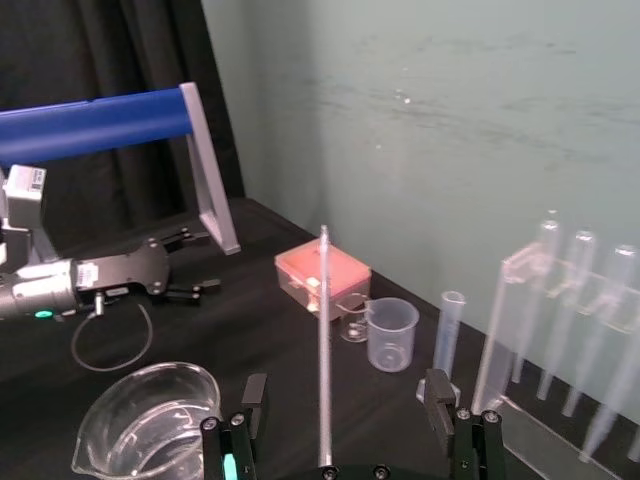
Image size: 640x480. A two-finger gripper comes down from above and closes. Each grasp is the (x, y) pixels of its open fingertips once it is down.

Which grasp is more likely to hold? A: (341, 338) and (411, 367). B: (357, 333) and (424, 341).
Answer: B

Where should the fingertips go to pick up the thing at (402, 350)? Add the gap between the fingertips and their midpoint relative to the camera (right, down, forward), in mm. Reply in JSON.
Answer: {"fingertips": [[356, 330], [426, 335]], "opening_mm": 77, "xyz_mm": [76, 98, 445]}

